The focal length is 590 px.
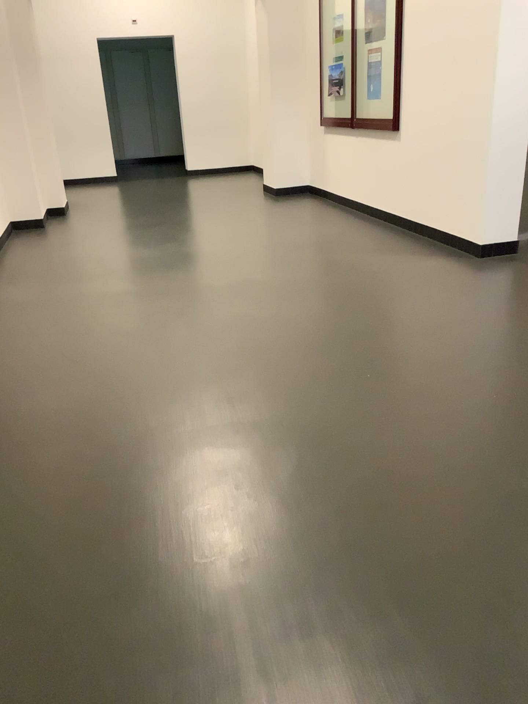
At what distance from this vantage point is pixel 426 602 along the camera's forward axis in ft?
4.51

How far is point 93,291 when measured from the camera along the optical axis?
3.91 metres

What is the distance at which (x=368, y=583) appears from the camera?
4.72ft

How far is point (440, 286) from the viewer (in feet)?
11.9

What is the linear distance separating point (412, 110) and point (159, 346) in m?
3.07

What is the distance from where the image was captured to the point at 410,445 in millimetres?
2002

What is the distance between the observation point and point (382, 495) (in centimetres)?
176

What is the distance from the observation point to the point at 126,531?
1.67 m

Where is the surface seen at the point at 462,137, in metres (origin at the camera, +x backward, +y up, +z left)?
(-4.10, 1.45, -1.40)

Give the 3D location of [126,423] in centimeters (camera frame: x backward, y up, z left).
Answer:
(-225, -31, 53)

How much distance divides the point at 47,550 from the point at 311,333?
1759mm

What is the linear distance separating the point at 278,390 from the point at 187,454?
559 mm

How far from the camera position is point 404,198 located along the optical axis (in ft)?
16.3

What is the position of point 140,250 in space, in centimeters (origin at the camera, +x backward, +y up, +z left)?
(-486, 78, 102)

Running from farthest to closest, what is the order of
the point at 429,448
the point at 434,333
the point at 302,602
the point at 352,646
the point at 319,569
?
the point at 434,333
the point at 429,448
the point at 319,569
the point at 302,602
the point at 352,646

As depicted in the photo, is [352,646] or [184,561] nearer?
[352,646]

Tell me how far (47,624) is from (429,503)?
3.50ft

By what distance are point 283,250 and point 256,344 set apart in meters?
1.85

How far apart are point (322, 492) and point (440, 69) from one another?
3.64 meters

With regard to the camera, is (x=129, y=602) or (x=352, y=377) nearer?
(x=129, y=602)

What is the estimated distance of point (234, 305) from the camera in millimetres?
3492

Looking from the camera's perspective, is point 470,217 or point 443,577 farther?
point 470,217

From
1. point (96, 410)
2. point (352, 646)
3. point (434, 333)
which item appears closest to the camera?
point (352, 646)
